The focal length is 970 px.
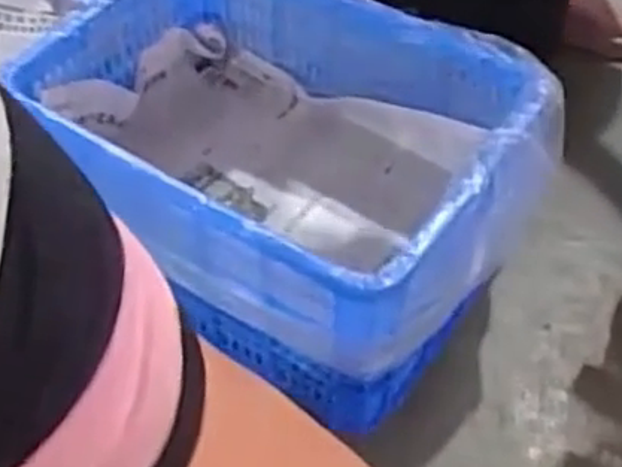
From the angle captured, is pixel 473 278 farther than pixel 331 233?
No

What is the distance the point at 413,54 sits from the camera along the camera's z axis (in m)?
1.06

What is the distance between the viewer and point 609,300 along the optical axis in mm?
1129

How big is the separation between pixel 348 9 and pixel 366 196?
23.1 centimetres

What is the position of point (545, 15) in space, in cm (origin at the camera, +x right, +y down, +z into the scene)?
(30.0, -27.8, 123.5)

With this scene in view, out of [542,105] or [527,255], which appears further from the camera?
[527,255]

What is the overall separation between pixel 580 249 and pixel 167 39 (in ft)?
1.82

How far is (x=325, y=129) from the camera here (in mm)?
1196

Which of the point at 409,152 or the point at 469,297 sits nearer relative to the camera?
the point at 469,297

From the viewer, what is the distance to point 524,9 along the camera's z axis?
1.24m

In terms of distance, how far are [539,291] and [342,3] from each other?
403 millimetres

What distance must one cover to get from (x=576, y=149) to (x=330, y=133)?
337 mm

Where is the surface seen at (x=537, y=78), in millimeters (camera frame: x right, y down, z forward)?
(226, -155, 967)

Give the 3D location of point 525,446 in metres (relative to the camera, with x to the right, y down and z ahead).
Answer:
(0.219, 0.216, 1.014)

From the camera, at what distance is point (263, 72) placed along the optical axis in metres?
1.21

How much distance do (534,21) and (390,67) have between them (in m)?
0.26

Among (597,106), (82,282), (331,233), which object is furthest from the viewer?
(597,106)

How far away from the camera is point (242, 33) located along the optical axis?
1.20 meters

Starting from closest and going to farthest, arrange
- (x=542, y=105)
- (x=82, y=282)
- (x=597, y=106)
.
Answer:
(x=82, y=282), (x=542, y=105), (x=597, y=106)

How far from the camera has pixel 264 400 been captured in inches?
13.18

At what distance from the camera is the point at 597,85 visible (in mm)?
1329

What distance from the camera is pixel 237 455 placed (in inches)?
12.65

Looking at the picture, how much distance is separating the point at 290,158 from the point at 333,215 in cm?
15.2
